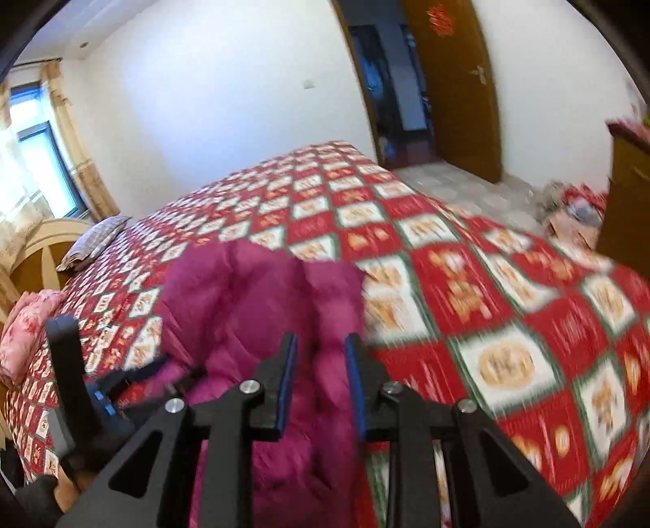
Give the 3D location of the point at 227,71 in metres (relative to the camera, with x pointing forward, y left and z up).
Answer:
(1.380, 0.712, 1.603)

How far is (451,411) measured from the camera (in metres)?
0.066

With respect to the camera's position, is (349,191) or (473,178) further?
(473,178)

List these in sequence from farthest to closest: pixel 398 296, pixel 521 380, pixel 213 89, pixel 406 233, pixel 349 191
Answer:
pixel 213 89 > pixel 349 191 > pixel 406 233 > pixel 398 296 > pixel 521 380

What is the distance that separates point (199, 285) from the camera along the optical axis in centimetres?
22.4

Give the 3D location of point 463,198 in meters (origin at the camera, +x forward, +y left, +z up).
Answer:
(1.489, -1.020, 0.549)

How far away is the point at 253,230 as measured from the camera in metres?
0.539

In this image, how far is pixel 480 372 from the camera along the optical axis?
0.564ft

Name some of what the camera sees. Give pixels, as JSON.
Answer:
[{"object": "pink folded quilt", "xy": [24, 333]}, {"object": "headboard", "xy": [45, 252]}, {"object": "jacket", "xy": [244, 292]}, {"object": "striped pillow", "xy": [93, 240]}]

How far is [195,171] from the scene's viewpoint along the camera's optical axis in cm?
178.5

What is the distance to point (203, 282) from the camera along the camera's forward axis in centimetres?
22.4

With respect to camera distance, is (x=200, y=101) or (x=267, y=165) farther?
(x=200, y=101)

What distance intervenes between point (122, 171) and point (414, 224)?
7.857ft

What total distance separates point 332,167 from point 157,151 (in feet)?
5.721

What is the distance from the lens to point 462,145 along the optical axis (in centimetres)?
174.5

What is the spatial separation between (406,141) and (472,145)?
66.91 inches

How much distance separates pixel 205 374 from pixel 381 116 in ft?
12.000

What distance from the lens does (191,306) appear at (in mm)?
217
